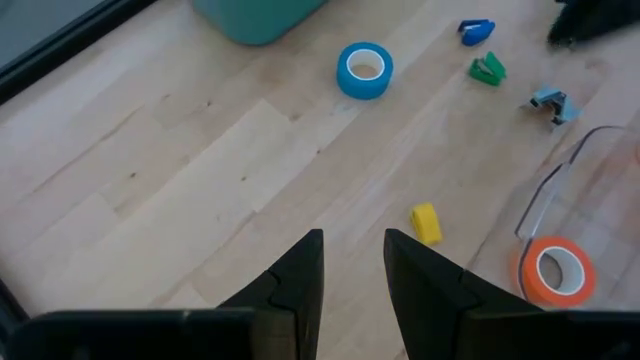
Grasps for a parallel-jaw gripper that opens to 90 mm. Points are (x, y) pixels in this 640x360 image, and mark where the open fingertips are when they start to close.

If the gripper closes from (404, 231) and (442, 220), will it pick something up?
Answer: Yes

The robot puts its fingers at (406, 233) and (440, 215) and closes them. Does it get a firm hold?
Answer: Yes

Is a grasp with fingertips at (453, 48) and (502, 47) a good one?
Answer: No

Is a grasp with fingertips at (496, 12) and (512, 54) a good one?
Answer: No

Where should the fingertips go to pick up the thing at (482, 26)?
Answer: [[450, 34], [498, 33]]

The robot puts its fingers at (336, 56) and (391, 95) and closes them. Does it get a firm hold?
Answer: Yes

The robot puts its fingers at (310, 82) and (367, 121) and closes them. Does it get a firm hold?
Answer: No

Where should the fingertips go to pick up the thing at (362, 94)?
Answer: [[328, 68], [398, 82]]

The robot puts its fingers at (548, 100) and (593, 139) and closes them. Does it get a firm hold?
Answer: No

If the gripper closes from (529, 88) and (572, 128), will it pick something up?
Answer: Yes

